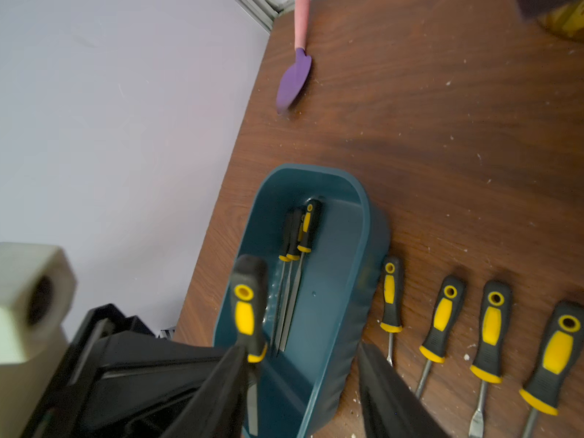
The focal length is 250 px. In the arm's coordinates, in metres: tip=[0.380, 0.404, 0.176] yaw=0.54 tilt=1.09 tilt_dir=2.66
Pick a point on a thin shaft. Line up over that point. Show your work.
Thin shaft: pixel (428, 364)
Spot straight below the gripper: (429, 348)
Gap right in the image ≈ -0.005 m
Gap up in the image ≈ -0.011 m
Image right, in the arm's axes = (cos(yaw), sin(yaw)) = (cos(0.54), sin(0.54)) = (0.858, 0.514)
Image up, in the arm's axes = (-sin(yaw), cos(yaw)) = (-0.514, 0.858)
Move = gap right × image right + gap up × image up = -0.005 × (0.858, 0.514) + (-0.011) × (-0.514, 0.858) = (0.001, -0.012) m
Target = tip + move = (0.380, 0.404) + (0.001, -0.012) = (0.381, 0.392) m
Distance to move = √(0.001² + (-0.012)²) = 0.012 m
Lined up before the move (within 0.02 m)? 0.012 < 0.02, so yes
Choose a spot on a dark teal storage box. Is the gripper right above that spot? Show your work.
Dark teal storage box: pixel (301, 384)
Spot straight below the gripper: (429, 348)
Gap right in the image ≈ -0.142 m
Gap up in the image ≈ -0.040 m
Image right, in the arm's axes = (cos(yaw), sin(yaw)) = (cos(0.54), sin(0.54)) = (0.858, 0.514)
Image up, in the arm's axes = (-sin(yaw), cos(yaw)) = (-0.514, 0.858)
Move = gap right × image right + gap up × image up = -0.142 × (0.858, 0.514) + (-0.040) × (-0.514, 0.858) = (-0.101, -0.107) m
Target = tip + move = (0.380, 0.404) + (-0.101, -0.107) = (0.279, 0.297) m
Distance to move = √((-0.101)² + (-0.107)²) = 0.147 m
Lined up (within 0.02 m)? 0.147 ≥ 0.02, so no
